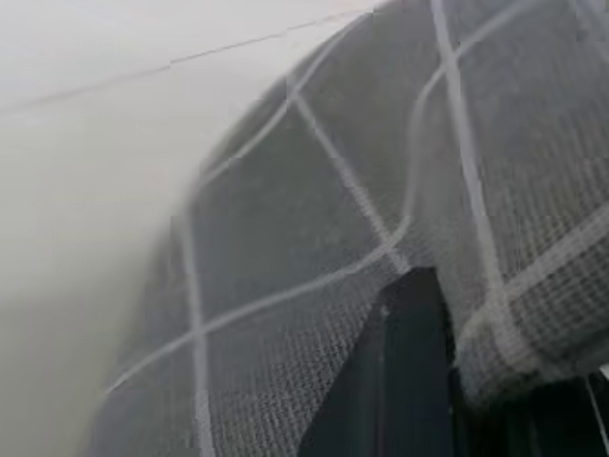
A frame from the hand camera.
**If I'm looking through this camera, how far away is the spot at pixel column 245, row 260 in m? Round it. Return JSON.**
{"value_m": 0.13}

**If I'm looking through this camera, how far away is the spot at pixel column 321, row 144 in m? Round it. Return JSON.**
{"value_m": 0.14}

**If I'm looking through this camera, how far away is the spot at pixel column 290, row 184 in m? Round it. Return JSON.**
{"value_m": 0.14}

**If I'm looking through this camera, how far away is the spot at pixel column 470, row 86 in m? Round it. Return JSON.**
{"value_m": 0.09}

**If I'm looking through this camera, how far away is the spot at pixel column 211, row 423 in m? Round it. Return JSON.**
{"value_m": 0.10}

